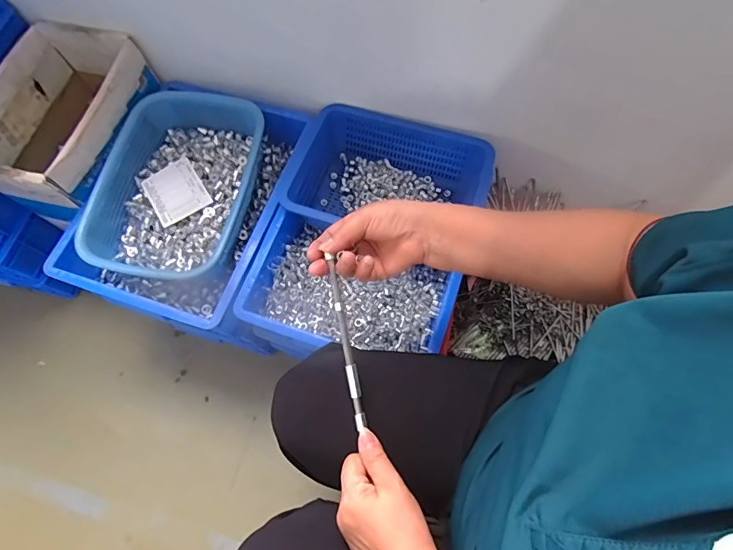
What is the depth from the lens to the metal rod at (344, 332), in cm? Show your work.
Edge pixels: (329, 253), (362, 433)
Actual span across the line of sight ~ 19.0 cm
Apparent span = sqrt((362 - 329)**2 + (433 - 253)**2) = 183 px
Focal length ~ 420 px
Depth = focal length * actual span / apparent span = 420 * 19.0 / 183 = 43.6 cm
